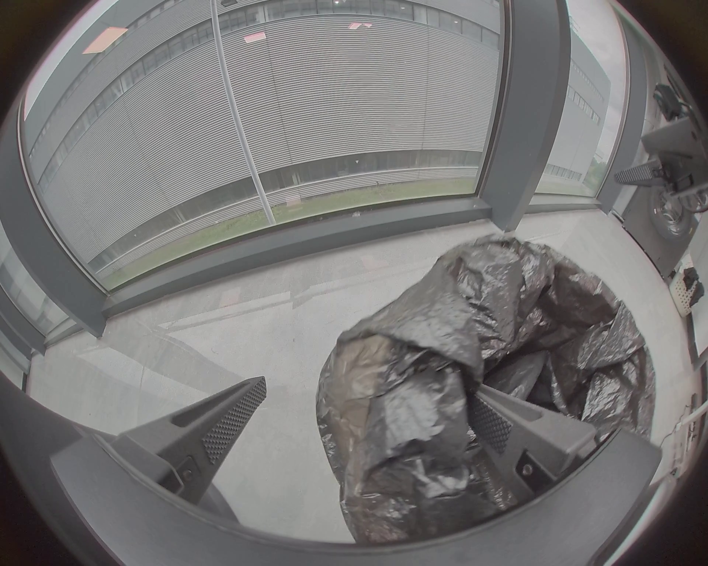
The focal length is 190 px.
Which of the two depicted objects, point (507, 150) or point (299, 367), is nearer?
point (299, 367)

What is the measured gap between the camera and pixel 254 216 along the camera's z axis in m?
0.44

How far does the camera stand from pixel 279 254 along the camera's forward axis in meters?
0.44

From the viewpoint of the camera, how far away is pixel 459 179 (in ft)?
1.65

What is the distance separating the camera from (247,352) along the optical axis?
12.59 inches

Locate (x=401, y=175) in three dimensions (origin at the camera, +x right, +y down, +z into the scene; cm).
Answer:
(12.7, -28.9, 46.2)

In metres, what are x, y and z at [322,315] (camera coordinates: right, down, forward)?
(-0.061, 0.060, 0.364)

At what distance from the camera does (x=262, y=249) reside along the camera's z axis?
430mm

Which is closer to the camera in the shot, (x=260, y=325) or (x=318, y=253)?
(x=260, y=325)

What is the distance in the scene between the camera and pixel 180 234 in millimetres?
393

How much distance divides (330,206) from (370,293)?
259 mm

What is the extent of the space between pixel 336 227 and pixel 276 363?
12.94 inches

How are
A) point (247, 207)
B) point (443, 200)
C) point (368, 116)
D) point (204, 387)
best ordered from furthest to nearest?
point (443, 200)
point (247, 207)
point (368, 116)
point (204, 387)

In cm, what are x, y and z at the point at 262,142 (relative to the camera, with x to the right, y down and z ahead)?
(-19.2, -29.7, 32.1)

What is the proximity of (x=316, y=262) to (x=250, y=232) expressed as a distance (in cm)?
20.3

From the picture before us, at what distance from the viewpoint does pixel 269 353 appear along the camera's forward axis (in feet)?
1.04

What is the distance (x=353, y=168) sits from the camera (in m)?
0.42

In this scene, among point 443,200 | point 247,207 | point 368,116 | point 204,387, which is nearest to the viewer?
point 204,387

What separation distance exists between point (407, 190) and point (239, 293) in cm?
51.7

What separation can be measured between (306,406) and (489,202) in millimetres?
723

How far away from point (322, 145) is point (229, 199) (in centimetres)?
25.1

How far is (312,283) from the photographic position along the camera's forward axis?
0.41m

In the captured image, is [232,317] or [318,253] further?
[318,253]
